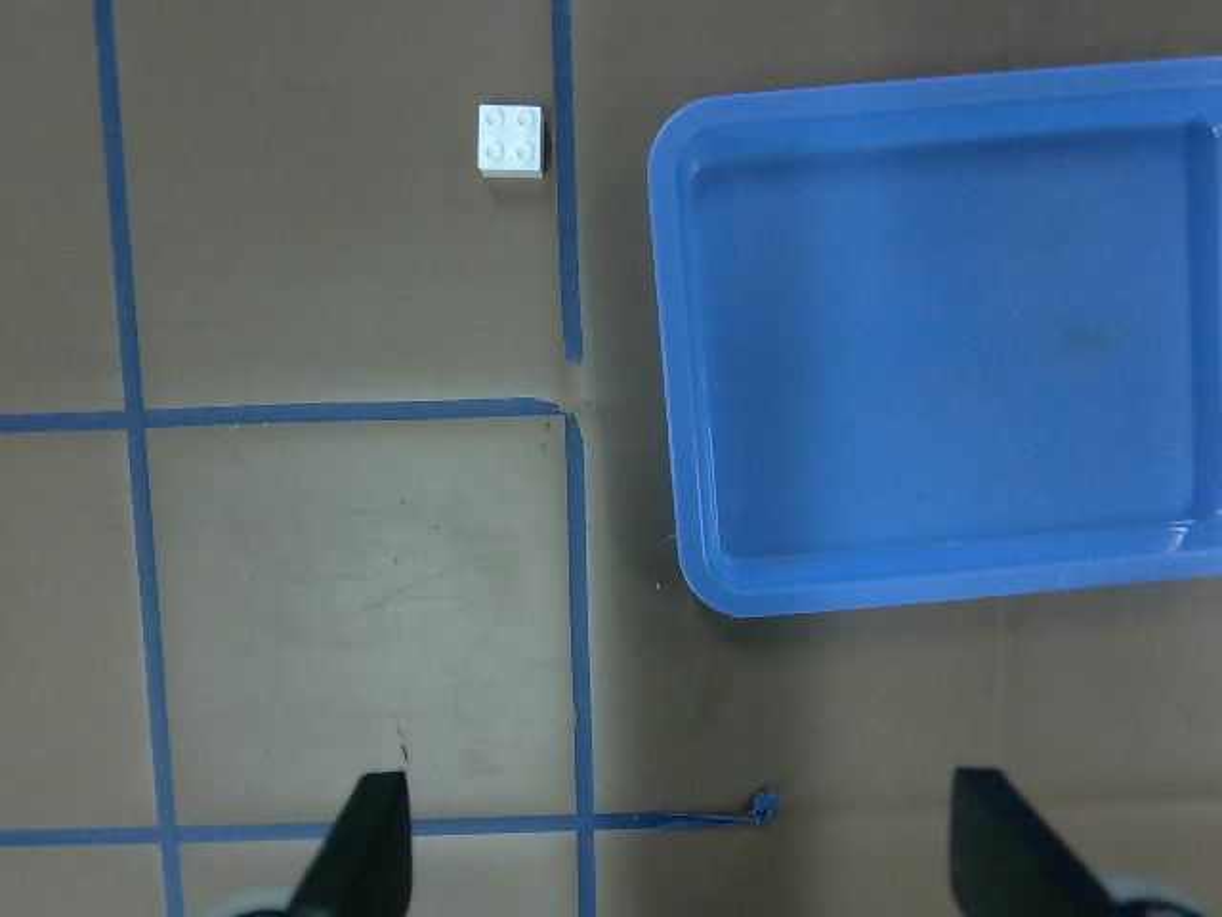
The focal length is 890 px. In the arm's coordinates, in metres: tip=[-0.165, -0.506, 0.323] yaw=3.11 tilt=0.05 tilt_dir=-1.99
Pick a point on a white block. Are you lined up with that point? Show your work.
White block: at (510, 128)
Going straight down, the gripper lands at: (631, 527)
Error right in the image: about -0.059 m
Error up in the image: about 0.210 m
Image right, in the arm's axes = (cos(yaw), sin(yaw)) = (cos(3.11), sin(3.11)) = (-1.000, 0.032)
Image up, in the arm's axes = (-sin(yaw), cos(yaw)) = (-0.032, -1.000)
Move = error right * image right + error up * image up = -0.059 * (-1.000, 0.032) + 0.210 * (-0.032, -1.000) = (0.052, -0.212) m
Target = tip + move = (-0.165, -0.506) + (0.052, -0.212) = (-0.113, -0.718) m
Length of the move = sqrt(0.052^2 + (-0.212)^2) = 0.218 m
Lined up (within 0.02 m)? 0.218 >= 0.02, so no
